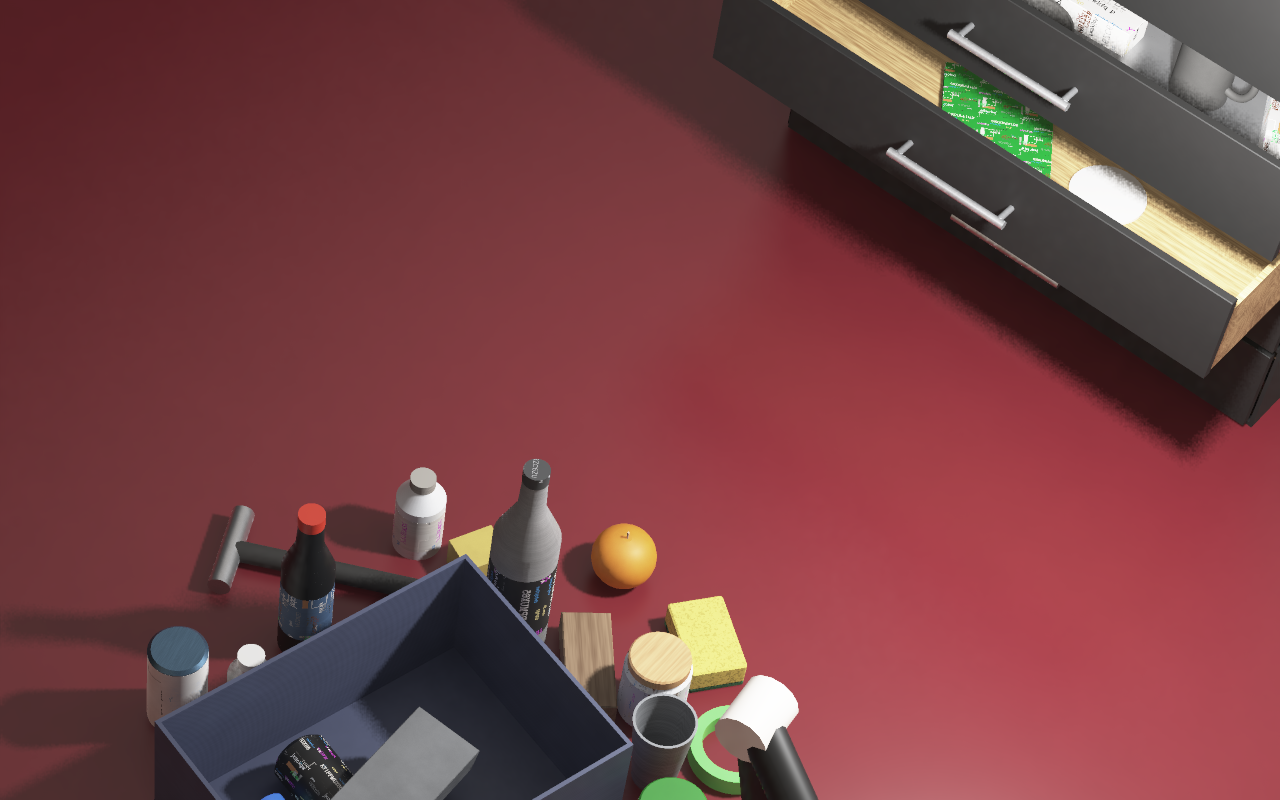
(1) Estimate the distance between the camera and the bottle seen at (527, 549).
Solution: Approx. 3.48 meters.
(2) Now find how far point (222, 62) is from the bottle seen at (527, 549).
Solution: Approx. 1.02 meters.
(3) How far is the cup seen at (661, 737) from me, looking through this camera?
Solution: Approx. 3.54 meters.
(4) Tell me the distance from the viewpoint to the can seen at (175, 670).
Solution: Approx. 3.42 meters.
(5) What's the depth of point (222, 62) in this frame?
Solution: Approx. 4.19 meters.
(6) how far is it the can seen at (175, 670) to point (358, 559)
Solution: Approx. 0.34 meters.
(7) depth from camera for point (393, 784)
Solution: Approx. 3.39 meters.
